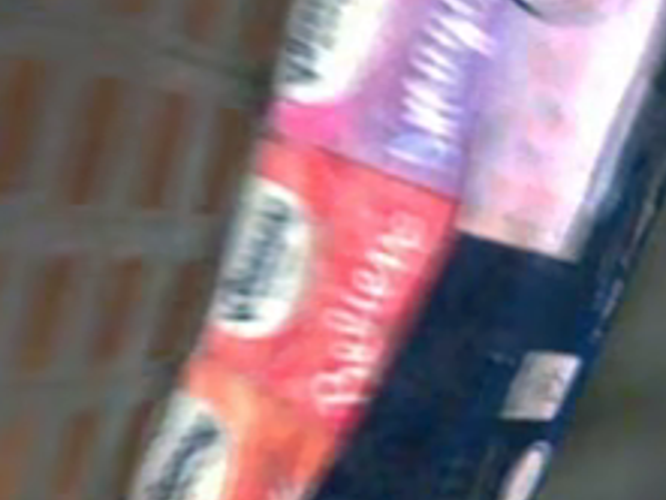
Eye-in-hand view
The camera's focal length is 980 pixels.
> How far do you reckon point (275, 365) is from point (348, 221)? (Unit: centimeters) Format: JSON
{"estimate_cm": 3.5}
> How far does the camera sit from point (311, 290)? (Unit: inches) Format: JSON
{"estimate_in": 8.1}
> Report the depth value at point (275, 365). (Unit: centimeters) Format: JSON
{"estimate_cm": 21.1}
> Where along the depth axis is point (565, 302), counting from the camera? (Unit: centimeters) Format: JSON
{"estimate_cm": 19.3}
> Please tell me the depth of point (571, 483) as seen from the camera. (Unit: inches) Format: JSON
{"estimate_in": 9.8}
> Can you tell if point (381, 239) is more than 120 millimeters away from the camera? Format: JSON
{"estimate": true}
